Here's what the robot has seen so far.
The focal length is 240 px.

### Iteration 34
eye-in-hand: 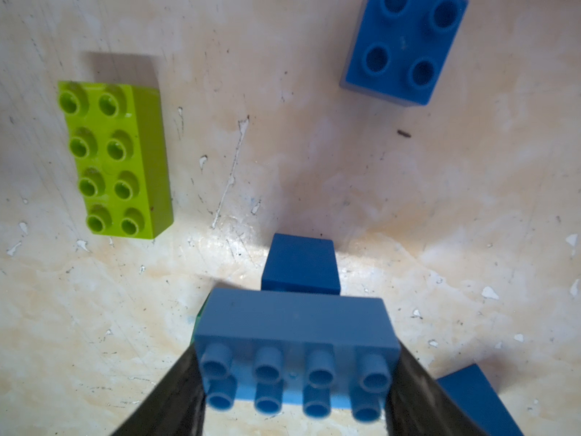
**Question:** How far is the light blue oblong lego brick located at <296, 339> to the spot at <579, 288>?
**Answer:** roughly 159 millimeters

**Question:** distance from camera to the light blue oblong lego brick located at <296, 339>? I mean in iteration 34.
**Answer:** The camera is 76 millimeters from the light blue oblong lego brick located at <296, 339>.


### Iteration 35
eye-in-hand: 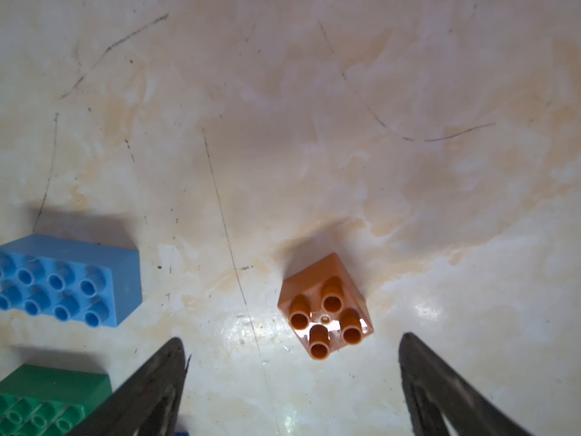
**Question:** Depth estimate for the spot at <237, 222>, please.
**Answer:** Roughly 124 millimeters from the viewpoint.

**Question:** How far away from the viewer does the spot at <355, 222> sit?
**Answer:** 117 millimeters.

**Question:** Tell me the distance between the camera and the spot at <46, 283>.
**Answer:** Roughly 123 millimeters.

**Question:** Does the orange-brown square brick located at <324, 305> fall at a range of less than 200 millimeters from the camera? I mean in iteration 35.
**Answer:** yes

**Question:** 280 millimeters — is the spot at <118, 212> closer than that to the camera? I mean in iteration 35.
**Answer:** yes


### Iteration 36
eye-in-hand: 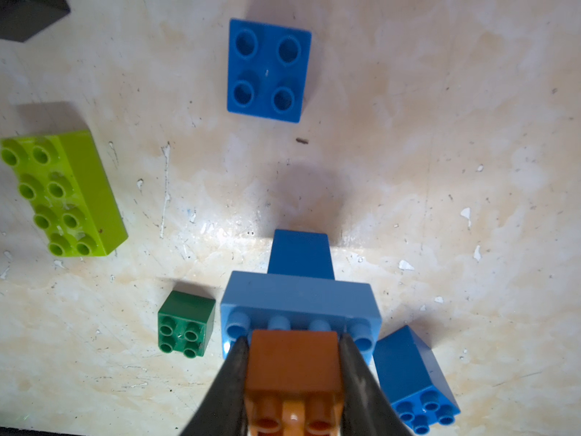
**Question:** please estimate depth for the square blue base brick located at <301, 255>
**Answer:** I'd estimate 131 millimeters.


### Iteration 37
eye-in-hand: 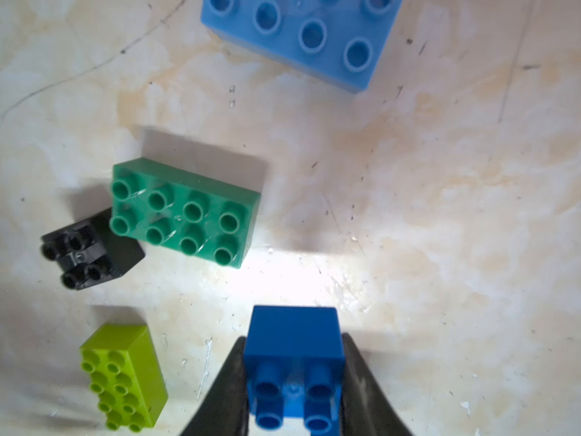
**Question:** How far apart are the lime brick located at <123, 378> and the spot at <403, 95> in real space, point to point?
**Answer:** Roughly 210 millimeters in a straight line.

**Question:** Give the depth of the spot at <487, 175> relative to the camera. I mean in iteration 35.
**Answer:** Roughly 105 millimeters from the viewpoint.

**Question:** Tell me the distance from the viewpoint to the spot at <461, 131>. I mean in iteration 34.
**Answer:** Roughly 107 millimeters.

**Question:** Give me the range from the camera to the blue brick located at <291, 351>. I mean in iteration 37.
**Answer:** Estimated at 78 millimeters.

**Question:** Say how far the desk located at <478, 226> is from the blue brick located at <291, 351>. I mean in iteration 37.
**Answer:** Around 107 millimeters.

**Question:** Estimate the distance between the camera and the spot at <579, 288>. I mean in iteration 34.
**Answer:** The camera is 129 millimeters from the spot at <579, 288>.

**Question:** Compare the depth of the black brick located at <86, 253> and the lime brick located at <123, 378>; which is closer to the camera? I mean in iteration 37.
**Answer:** The nearer one is the black brick.

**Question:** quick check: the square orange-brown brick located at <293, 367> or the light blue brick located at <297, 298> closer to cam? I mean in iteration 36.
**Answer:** The square orange-brown brick is closer.

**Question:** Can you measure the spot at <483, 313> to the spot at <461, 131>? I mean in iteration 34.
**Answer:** Close to 96 millimeters.

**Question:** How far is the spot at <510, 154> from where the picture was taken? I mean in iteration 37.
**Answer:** 108 millimeters from the camera.

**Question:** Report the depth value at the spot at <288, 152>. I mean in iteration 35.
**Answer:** I'd estimate 111 millimeters.

